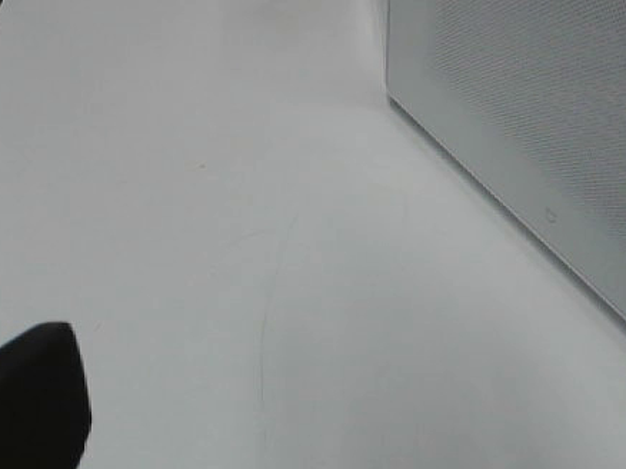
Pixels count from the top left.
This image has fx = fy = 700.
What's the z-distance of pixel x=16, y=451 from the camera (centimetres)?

Approximately 10.4 centimetres.

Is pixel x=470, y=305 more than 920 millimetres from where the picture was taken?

No

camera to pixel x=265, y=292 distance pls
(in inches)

Maybe 16.8 inches.

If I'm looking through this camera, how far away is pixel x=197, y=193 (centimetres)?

Somewhere near 48.3 centimetres.

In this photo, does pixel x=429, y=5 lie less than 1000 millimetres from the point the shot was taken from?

Yes

